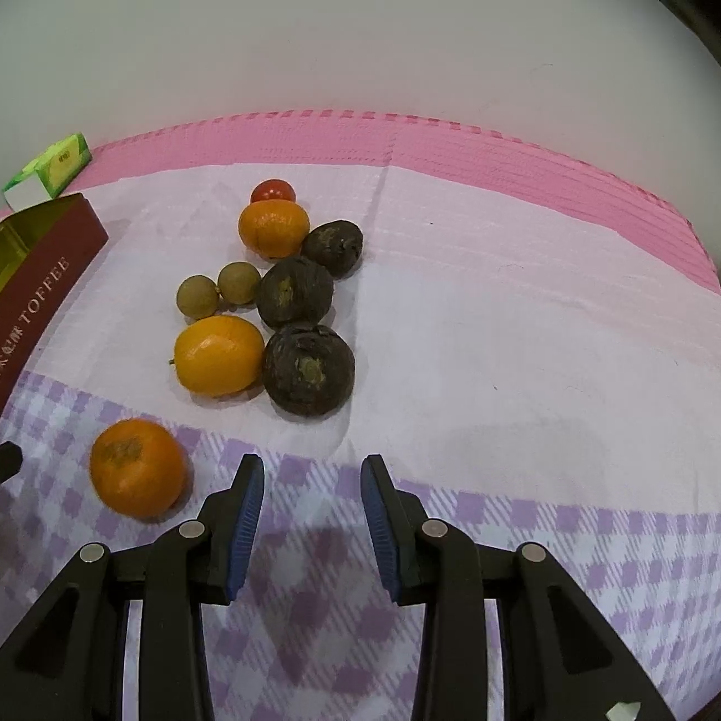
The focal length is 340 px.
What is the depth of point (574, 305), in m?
0.165
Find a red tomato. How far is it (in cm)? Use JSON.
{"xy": [274, 188], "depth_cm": 20.0}
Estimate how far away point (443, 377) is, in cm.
15.1
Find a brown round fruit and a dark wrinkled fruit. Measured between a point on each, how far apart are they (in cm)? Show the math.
Brown round fruit: at (237, 279), depth ≈ 16.7 cm
Dark wrinkled fruit: at (308, 364), depth ≈ 13.4 cm
Offset across the image ≈ 5.8 cm
Depth offset = 16.7 − 13.4 = 3.3 cm
Straight-line distance = √(offset across the image² + depth offset²) = √(5.8² + 3.3²) = 6.7 cm
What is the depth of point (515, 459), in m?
0.128
